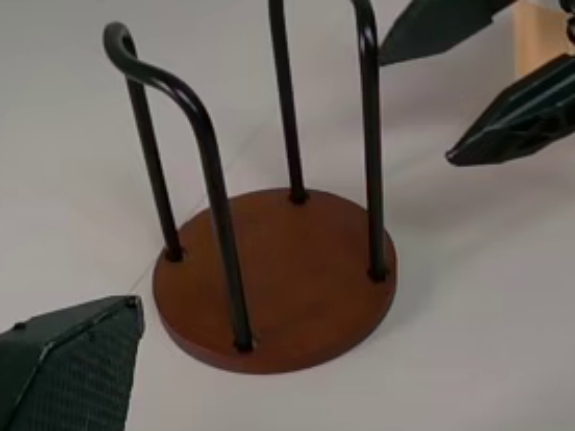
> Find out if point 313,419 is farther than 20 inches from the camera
No
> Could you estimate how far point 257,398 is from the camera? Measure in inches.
12.3 inches
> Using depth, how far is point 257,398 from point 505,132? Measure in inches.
5.3 inches
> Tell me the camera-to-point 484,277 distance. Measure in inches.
13.4 inches
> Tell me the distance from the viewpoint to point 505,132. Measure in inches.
11.4 inches
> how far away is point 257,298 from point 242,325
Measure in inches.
1.0 inches
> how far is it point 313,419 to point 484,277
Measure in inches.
3.8 inches
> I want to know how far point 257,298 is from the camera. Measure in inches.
13.5 inches
